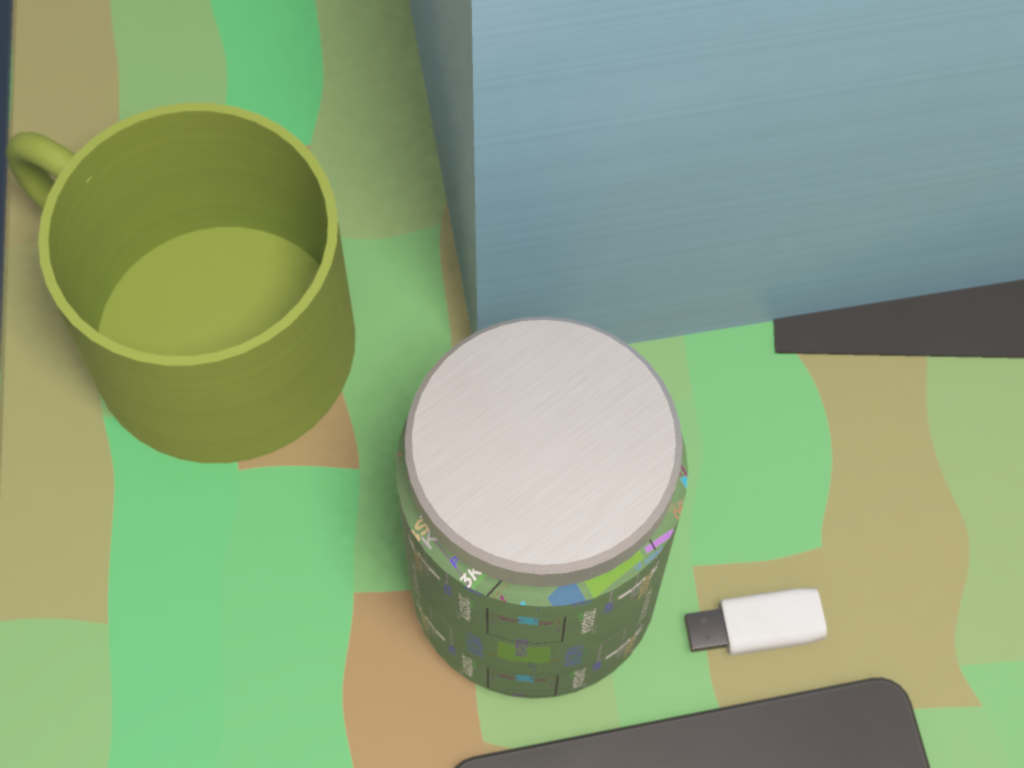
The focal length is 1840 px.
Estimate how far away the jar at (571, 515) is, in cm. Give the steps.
True span ≈ 7.8 cm
Edges: (396, 468), (671, 543)
Span in pixels = √((671 − 396)² + (543 − 468)²) = 285 px
Depth = focal length × true span / span in pixels = 1840 × 7.8 / 285 = 50.4 cm
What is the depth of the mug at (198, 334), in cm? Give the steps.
True span ≈ 11.9 cm
Edges: (157, 108), (222, 463)
Span in pixels = √((222 − 157)² + (463 − 108)²) = 361 px
Depth = focal length × true span / span in pixels = 1840 × 11.9 / 361 = 60.7 cm
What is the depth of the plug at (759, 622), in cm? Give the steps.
True span ≈ 4.4 cm
Edges: (687, 633), (822, 613)
Span in pixels = √((822 − 687)² + (633 − 613)²) = 136 px
Depth = focal length × true span / span in pixels = 1840 × 4.4 / 136 = 59.5 cm
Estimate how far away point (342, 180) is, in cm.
66.5
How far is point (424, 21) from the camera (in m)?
0.627
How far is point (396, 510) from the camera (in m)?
0.615
